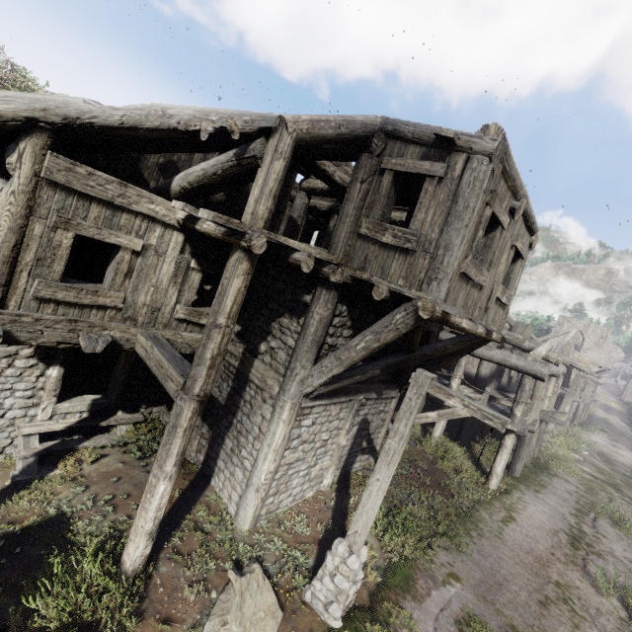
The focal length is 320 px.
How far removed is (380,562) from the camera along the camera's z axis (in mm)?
7172

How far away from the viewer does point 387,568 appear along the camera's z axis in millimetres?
7078

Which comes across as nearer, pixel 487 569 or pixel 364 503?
pixel 364 503

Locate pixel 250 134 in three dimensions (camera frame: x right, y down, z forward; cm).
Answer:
(-100, -275, 480)

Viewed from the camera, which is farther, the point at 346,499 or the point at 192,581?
the point at 346,499

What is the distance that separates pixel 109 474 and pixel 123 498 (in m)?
0.93

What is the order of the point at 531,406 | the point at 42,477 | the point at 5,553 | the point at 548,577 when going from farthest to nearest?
the point at 531,406 > the point at 548,577 > the point at 42,477 > the point at 5,553

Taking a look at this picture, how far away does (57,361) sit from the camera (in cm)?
774

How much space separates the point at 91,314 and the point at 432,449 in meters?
12.4

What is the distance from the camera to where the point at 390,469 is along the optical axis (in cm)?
556

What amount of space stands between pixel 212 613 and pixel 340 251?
6624 millimetres

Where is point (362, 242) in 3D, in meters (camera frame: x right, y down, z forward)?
(0.94, -1.47, 6.31)

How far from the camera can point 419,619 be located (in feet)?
19.6

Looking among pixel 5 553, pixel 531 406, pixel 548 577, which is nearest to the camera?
pixel 5 553

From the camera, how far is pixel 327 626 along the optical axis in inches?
218

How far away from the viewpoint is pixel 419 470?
11242mm

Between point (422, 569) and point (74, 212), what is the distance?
10073 millimetres

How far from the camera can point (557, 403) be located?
3297 cm

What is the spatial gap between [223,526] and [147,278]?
5.65 metres

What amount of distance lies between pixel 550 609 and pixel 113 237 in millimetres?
12105

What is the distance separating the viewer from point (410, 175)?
232 inches

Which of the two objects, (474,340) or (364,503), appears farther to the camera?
(474,340)

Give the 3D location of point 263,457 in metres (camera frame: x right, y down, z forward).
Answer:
(-1.15, 3.08, 6.86)
